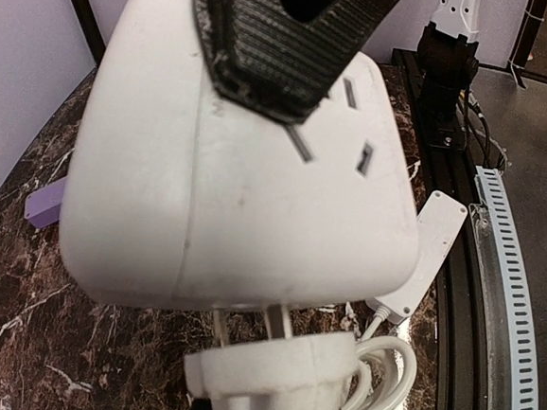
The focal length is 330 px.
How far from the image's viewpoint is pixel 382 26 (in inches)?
23.22

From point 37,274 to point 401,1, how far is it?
2.599ft

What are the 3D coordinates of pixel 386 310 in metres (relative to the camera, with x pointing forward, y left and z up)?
(0.278, -0.105, -0.097)

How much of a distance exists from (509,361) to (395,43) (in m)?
0.630

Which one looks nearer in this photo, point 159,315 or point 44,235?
point 159,315

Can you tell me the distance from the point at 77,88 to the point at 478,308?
0.854 metres

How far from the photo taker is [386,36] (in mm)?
605

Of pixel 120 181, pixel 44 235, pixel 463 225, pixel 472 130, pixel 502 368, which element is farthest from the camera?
pixel 472 130

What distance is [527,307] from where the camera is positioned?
279 millimetres

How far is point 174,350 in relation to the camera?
0.960 feet

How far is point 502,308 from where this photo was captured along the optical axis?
0.285 m

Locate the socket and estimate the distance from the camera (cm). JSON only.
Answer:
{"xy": [238, 182], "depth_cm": 4.1}

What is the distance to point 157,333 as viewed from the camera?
0.304m

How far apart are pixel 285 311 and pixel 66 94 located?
806mm

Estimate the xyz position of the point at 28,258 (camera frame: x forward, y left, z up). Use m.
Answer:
(0.363, 0.344, -0.076)

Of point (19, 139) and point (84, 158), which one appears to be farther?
point (19, 139)

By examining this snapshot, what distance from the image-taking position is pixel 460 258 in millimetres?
328

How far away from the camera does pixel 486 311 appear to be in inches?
11.18
